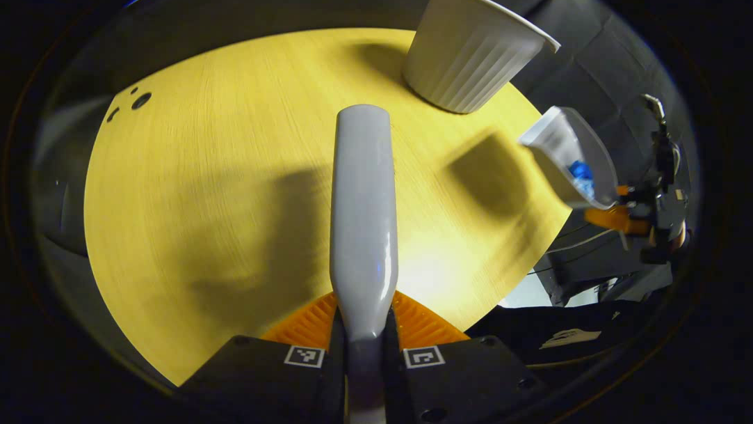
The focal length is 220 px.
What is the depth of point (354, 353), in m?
0.079
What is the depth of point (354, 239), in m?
0.100
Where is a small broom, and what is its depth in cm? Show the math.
Position in the image: (363, 208)
Endpoints: (330, 271), (398, 271)
Apparent size = 398 − 330 = 68 px
Real size ≈ 3.2 cm
Depth = focal length × real size / apparent size = 220 × 3.2 / 68 = 10.4 cm
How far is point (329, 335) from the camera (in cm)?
8.1
